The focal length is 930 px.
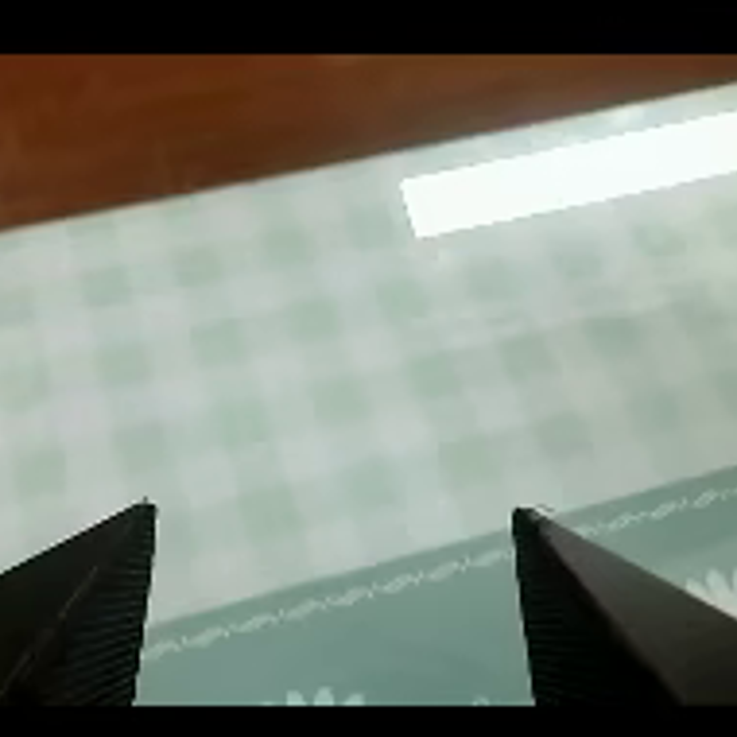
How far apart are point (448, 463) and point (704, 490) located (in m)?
0.19

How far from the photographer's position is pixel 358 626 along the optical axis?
0.64 meters

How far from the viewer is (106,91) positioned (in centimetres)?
83.1

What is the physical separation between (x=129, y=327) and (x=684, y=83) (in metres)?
0.57

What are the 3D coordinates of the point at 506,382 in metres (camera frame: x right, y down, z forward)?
(0.109, 0.011, 0.742)

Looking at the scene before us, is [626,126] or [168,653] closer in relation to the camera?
[168,653]

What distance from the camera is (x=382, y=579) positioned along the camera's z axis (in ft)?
2.16

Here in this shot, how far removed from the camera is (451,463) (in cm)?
70.5

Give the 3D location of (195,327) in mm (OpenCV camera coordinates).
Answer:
(-139, -33, 750)

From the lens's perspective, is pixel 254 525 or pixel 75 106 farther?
pixel 75 106

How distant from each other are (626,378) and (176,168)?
0.42m

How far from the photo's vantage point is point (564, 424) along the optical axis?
28.60 inches

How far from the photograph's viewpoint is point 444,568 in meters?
0.66

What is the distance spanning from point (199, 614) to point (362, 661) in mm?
117

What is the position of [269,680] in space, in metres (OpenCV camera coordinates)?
(-0.066, 0.210, 0.618)

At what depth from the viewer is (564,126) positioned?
87.6 centimetres

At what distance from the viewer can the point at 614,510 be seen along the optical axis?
0.69 meters

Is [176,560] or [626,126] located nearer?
[176,560]

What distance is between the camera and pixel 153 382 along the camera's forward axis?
72.4 centimetres

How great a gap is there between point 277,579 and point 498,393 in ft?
0.74

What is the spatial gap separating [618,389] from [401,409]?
0.573ft
